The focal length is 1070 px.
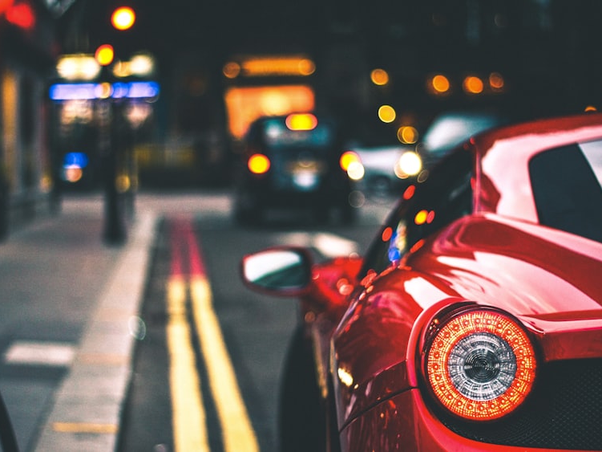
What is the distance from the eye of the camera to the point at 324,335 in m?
3.18

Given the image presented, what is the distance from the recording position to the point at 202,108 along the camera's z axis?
1532 inches

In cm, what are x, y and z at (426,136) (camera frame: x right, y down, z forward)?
(204, -144, 1743)

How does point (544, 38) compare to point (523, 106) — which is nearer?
point (523, 106)

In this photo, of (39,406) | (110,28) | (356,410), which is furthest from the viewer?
(110,28)

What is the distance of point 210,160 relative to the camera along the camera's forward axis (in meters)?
36.3

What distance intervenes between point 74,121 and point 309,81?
9012 mm

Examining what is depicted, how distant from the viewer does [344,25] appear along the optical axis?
131ft

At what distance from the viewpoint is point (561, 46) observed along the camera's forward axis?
11979mm

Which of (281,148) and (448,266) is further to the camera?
(281,148)

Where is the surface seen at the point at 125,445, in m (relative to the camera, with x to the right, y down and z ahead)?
(-0.82, 1.02, 4.98)

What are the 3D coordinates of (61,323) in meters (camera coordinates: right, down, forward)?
(-1.77, 0.72, 7.87)

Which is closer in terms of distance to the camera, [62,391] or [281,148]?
[62,391]

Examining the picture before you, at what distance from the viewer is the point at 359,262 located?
13.6 ft

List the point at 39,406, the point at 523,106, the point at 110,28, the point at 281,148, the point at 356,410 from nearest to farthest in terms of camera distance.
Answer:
the point at 356,410 → the point at 39,406 → the point at 110,28 → the point at 281,148 → the point at 523,106

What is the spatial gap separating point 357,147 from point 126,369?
24344 mm

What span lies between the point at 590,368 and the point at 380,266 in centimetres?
139

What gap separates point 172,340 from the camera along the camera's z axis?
7.82 m

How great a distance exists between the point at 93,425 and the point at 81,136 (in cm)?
3005

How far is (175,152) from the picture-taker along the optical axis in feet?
119

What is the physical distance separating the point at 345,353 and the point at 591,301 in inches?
24.9

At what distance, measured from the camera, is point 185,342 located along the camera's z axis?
7749 millimetres

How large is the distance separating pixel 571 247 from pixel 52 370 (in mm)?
4464
